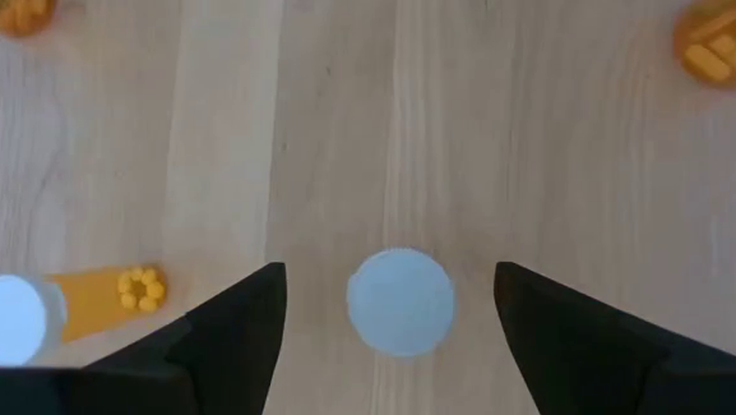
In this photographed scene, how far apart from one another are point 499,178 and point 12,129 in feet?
0.710

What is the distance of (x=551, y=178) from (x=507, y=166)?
0.016m

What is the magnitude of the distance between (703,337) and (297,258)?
0.483 feet

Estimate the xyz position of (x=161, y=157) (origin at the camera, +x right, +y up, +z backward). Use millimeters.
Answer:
(-89, 21, -174)

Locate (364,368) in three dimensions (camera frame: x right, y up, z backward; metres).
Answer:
(-0.002, -0.062, -0.158)

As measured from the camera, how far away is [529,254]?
15.3 cm

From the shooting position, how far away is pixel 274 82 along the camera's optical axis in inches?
6.65

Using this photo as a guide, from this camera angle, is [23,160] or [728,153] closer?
[728,153]

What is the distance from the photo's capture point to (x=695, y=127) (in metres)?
0.148

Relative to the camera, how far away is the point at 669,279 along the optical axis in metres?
0.147

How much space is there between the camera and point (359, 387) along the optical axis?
0.158 m

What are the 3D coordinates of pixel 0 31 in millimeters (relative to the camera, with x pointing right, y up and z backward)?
(-164, 79, -178)

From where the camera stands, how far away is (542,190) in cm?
15.4

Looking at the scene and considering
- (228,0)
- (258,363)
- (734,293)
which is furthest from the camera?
(228,0)

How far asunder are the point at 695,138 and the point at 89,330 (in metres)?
0.219

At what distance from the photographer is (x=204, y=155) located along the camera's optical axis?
0.171m

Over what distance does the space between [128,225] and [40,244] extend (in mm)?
45

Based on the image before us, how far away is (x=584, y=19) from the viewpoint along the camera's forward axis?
0.508ft

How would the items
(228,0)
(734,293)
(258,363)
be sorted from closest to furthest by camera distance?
(258,363), (734,293), (228,0)

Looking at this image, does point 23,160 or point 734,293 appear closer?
point 734,293

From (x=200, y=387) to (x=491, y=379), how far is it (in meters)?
0.121

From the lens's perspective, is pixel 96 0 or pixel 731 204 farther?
pixel 96 0

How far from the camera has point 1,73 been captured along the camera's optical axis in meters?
0.186
